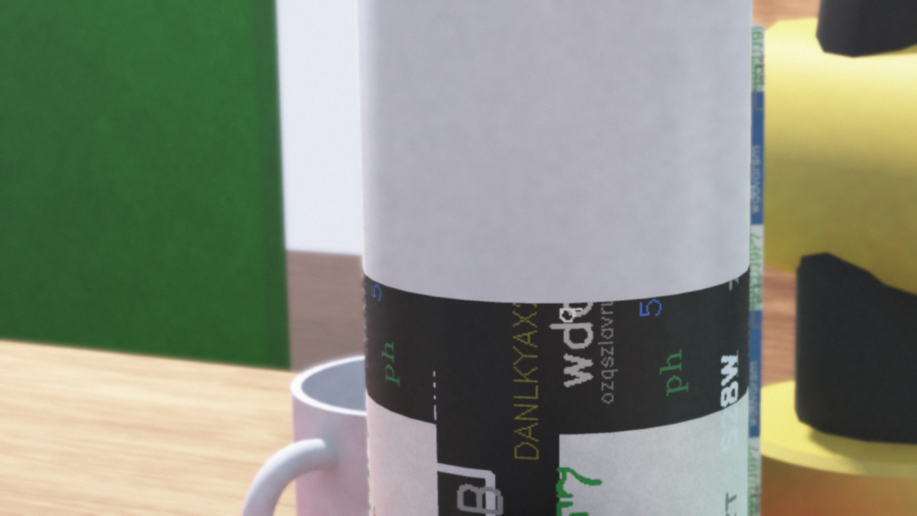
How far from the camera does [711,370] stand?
390mm

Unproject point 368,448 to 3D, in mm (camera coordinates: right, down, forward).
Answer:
(-21, 44, 419)

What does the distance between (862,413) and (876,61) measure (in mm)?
132

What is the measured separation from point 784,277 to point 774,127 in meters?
1.851

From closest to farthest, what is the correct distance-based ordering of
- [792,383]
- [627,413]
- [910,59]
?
[627,413], [910,59], [792,383]

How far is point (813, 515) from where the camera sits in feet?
2.210

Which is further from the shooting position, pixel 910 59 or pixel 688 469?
pixel 910 59

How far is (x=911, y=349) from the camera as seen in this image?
67.6 centimetres

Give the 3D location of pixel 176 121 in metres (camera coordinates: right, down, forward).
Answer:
(-0.450, -0.218, 2.911)

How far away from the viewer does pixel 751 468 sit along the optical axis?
618mm

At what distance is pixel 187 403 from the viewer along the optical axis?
2.951 ft

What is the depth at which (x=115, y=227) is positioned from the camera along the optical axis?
9.852 ft

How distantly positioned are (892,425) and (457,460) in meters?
0.339

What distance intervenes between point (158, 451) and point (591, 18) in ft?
1.644

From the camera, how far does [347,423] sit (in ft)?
1.891

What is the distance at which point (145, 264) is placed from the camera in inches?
117.67

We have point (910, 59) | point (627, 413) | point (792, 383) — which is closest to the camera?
point (627, 413)

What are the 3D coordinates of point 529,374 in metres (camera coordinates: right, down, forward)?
(0.015, 0.024, 0.377)

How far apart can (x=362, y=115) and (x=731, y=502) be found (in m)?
0.118

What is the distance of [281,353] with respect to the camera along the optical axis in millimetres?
2952

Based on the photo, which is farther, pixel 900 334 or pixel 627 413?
pixel 900 334

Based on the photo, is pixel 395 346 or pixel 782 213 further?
pixel 782 213

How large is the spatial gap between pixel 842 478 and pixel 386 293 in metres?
0.320
